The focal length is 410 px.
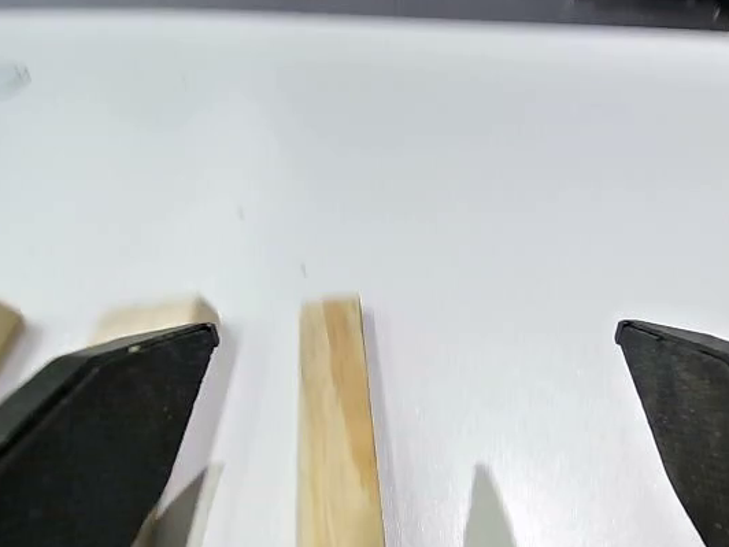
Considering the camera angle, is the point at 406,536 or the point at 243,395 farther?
the point at 243,395

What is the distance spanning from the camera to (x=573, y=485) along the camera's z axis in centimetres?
13.0

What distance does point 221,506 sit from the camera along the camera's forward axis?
0.443 ft

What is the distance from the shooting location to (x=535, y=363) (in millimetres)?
166

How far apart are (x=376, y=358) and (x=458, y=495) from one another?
0.062m

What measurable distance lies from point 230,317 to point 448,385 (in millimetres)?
100

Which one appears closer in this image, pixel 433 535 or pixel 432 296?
pixel 433 535

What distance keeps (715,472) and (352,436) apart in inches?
3.65

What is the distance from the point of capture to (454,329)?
0.180 metres

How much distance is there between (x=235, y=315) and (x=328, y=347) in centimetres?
6.0

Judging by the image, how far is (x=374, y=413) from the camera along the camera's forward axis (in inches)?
6.08

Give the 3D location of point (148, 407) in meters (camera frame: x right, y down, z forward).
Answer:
(-0.039, 0.025, 0.080)

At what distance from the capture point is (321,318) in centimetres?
16.1

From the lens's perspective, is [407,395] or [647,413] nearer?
[647,413]

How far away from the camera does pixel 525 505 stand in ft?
0.419

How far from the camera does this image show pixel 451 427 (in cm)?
14.9

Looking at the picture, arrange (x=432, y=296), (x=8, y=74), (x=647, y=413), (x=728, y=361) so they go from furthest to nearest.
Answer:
(x=8, y=74) → (x=432, y=296) → (x=647, y=413) → (x=728, y=361)

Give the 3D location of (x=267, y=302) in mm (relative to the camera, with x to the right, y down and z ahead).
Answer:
(-44, 14, 196)

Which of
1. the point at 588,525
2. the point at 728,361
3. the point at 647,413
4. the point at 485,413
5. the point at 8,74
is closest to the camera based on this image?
the point at 728,361

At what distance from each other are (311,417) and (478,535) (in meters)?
0.065

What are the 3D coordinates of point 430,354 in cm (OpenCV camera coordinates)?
(2.8, 3.4, 17.2)

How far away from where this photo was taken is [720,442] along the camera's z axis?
0.199 feet
